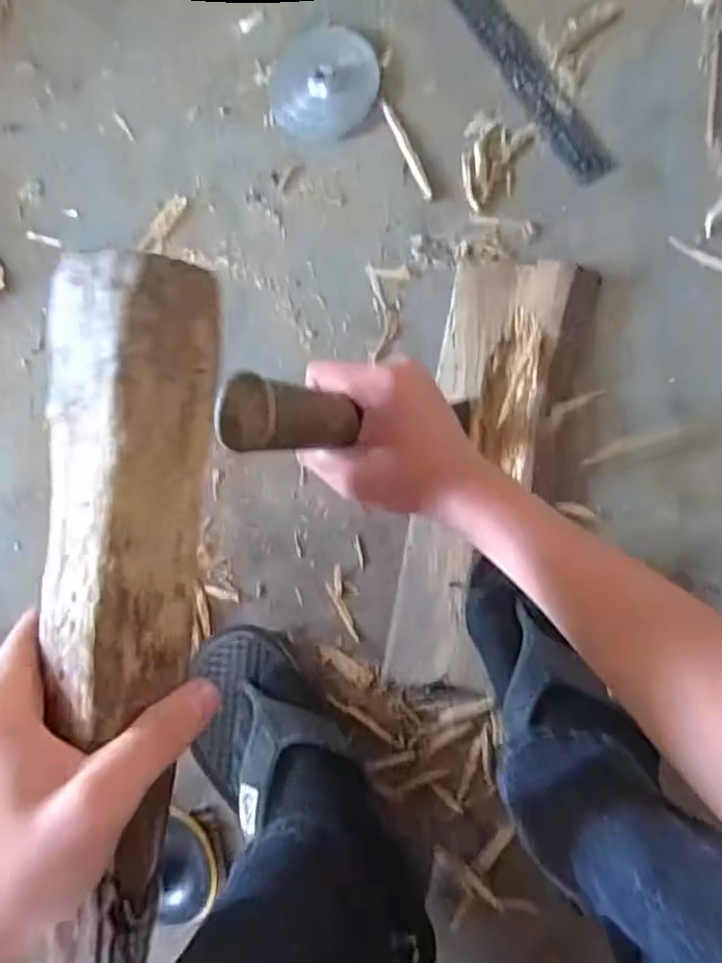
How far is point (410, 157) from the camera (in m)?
0.52
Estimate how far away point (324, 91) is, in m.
0.54
